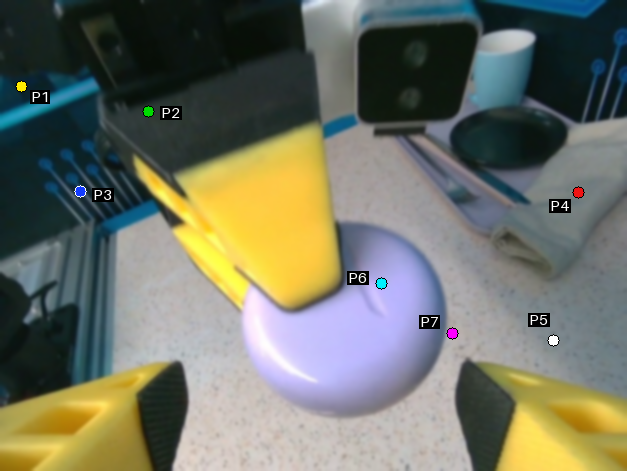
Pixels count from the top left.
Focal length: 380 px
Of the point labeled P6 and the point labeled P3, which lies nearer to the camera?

The point labeled P6

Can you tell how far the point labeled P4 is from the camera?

42.2 centimeters

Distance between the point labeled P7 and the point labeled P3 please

64.7 centimeters

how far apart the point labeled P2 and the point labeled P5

37.9 centimeters

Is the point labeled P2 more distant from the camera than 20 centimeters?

Nope

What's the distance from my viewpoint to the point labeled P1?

55.6 centimeters

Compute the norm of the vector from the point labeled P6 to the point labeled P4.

43.8 centimeters

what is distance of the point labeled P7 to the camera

37.4 centimeters

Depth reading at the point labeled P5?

34.4 centimeters

